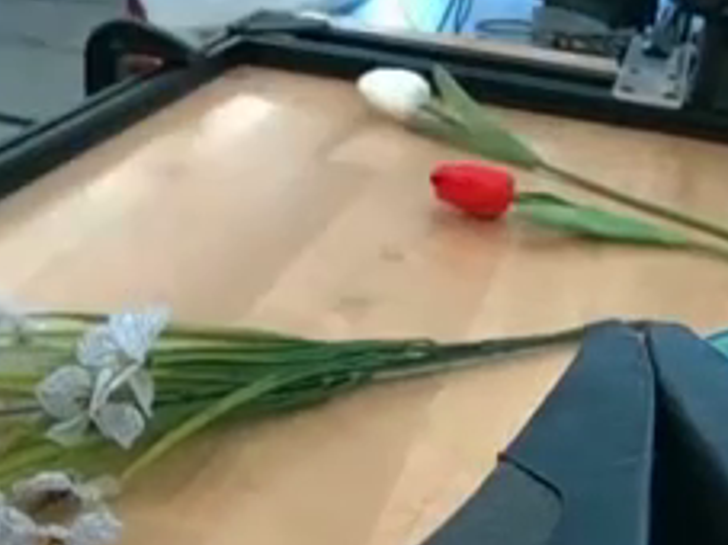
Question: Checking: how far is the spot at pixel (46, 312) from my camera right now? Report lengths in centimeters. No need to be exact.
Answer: 46 centimeters

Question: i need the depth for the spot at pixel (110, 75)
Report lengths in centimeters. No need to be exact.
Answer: 76 centimeters

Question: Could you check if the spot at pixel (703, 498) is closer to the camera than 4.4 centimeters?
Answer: no

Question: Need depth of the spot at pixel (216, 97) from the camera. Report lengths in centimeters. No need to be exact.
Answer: 72 centimeters

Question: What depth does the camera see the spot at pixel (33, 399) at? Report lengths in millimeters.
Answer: 359 millimeters

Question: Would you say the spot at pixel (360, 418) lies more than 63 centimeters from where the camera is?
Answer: no

